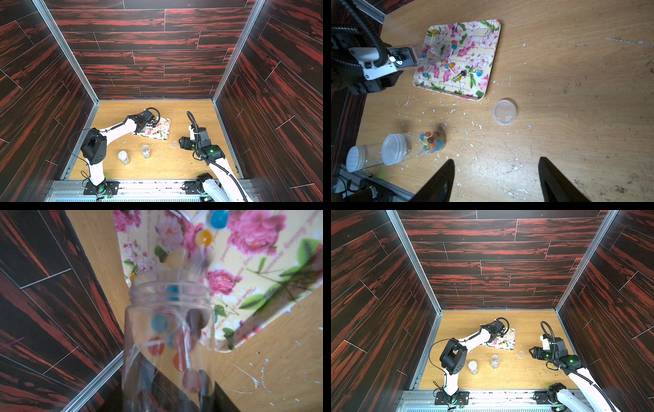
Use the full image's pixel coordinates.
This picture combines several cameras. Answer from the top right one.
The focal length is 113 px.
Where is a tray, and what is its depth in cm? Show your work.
Position in the image: (488, 52)
Edge pixels: (447, 94), (464, 22)
Size in the image = √((464 - 447)² + (94 - 22)²) = 74 px
Physical size ≈ 21.6 cm
Distance from the camera = focal length · physical size / size in the image = 113 · 21.6 / 74 = 33.0 cm
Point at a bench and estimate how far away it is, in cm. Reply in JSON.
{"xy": [575, 87], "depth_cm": 22.2}
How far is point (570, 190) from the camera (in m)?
0.063
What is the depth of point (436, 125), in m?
0.346
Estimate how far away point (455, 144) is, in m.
0.307
